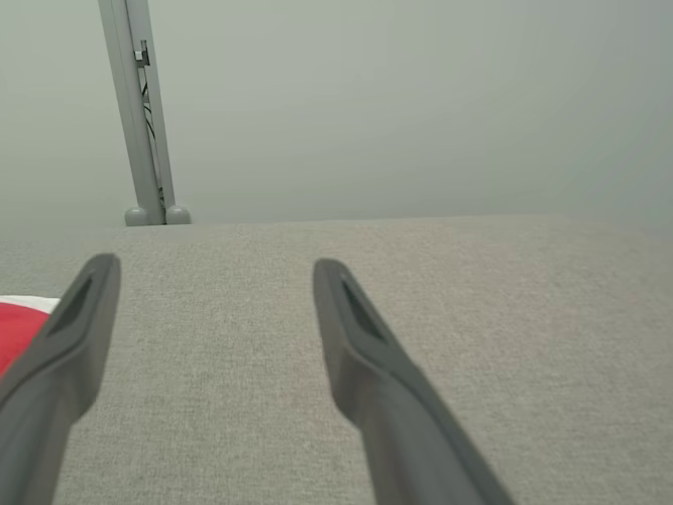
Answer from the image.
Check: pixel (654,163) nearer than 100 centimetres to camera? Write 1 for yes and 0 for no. 1
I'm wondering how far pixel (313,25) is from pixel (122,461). ~57.5 centimetres.
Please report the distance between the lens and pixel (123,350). ~30.2 centimetres.
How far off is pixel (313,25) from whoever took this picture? ~63.8 centimetres.
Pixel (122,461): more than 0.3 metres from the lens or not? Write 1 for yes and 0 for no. 0
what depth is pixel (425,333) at ~34.5 centimetres.
